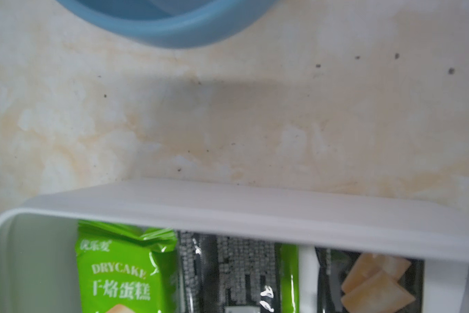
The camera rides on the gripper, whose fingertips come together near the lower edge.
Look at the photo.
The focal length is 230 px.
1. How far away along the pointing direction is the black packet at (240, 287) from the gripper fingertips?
0.5 cm
